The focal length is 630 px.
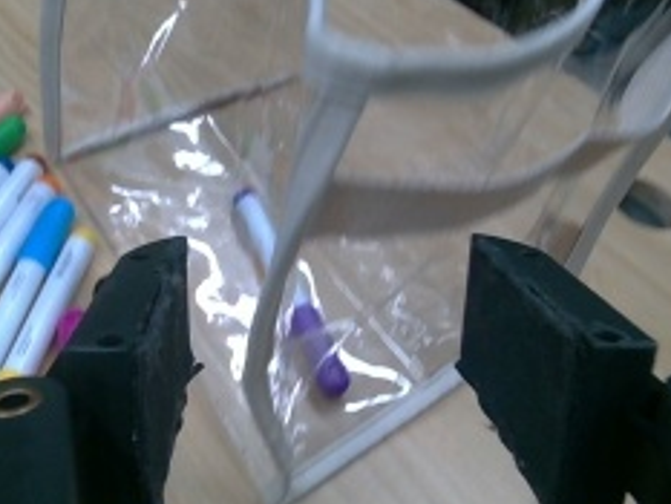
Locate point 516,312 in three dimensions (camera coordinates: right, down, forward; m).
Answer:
(0.024, 0.008, 0.088)

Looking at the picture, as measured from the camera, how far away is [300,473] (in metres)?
0.275

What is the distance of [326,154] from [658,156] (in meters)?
0.418

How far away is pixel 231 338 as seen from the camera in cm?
31.2

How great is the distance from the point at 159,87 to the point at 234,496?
0.283m

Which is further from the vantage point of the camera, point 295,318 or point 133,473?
point 295,318

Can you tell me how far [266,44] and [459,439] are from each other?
324 millimetres

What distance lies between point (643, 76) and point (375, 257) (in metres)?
0.177

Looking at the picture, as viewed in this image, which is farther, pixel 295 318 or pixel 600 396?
pixel 295 318

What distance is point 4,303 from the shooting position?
282mm

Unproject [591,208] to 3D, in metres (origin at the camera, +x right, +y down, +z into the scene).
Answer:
(0.125, -0.021, 0.320)

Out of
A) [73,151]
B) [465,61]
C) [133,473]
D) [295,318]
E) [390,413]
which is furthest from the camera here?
[73,151]

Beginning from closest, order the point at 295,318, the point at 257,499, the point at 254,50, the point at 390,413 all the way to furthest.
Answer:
the point at 257,499 < the point at 390,413 < the point at 295,318 < the point at 254,50

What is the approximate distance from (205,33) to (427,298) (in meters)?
0.276

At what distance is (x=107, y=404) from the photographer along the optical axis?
70 millimetres

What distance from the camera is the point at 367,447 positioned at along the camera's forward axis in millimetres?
287

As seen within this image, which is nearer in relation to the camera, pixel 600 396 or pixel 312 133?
pixel 600 396

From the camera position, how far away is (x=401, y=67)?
0.412 ft

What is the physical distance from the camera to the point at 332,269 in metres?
0.352

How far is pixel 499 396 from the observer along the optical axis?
9.3cm

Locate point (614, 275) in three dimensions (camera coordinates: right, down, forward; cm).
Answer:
(16.6, 1.4, 39.1)

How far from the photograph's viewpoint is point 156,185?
0.366 metres

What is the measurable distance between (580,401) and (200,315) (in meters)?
0.261
